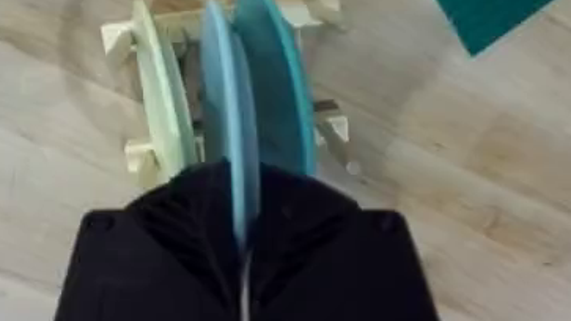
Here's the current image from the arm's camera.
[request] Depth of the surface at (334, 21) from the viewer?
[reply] 0.293 meters
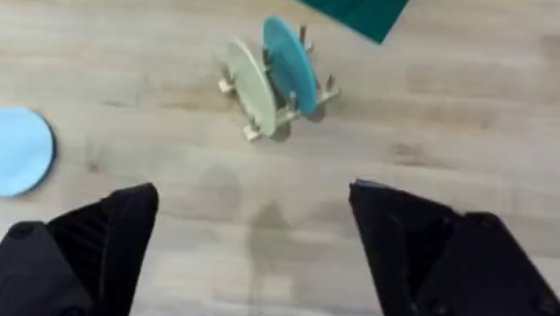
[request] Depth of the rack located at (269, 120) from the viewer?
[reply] 0.455 meters
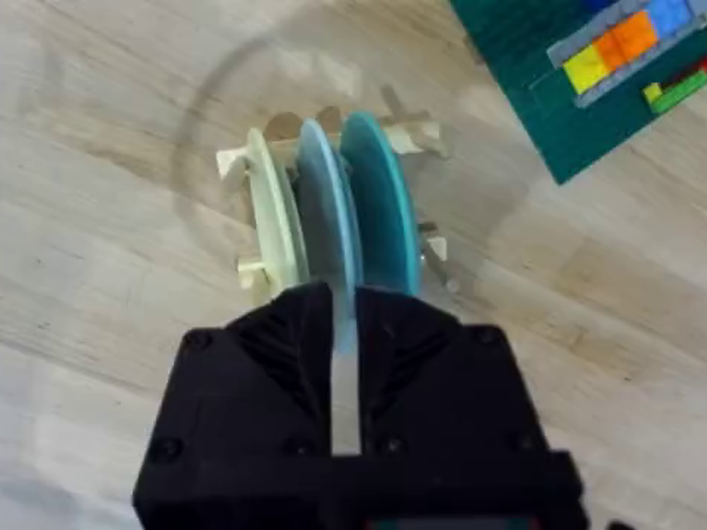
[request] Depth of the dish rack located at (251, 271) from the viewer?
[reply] 0.317 meters
